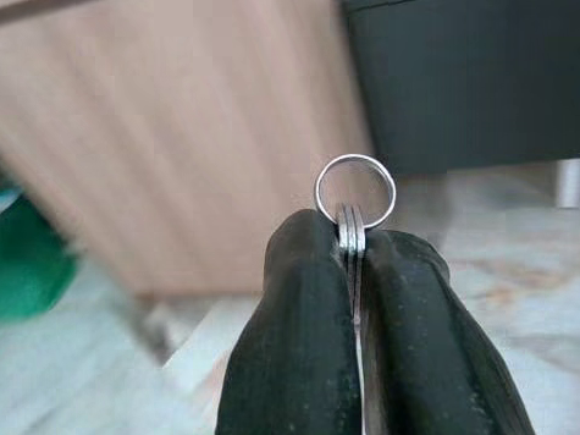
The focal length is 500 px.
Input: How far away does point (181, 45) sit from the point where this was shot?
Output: 63.4 centimeters
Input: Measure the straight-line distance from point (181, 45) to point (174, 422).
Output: 69.9 centimeters
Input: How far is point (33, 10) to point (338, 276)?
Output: 71.6 centimeters
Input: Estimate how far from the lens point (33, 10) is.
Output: 64.3 centimeters
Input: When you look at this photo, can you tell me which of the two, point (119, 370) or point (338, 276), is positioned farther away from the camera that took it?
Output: point (119, 370)
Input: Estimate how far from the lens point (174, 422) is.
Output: 96.2 centimeters
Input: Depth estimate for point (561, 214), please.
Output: 100.9 centimeters
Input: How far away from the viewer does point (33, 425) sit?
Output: 106.1 centimeters
